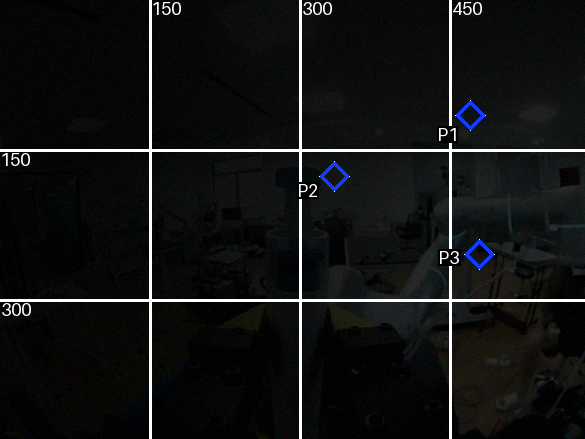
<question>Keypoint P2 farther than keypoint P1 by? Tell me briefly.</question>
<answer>Around 2.57 m deeper.</answer>
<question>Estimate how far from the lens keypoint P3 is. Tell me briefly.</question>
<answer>Around 3.87 m.</answer>
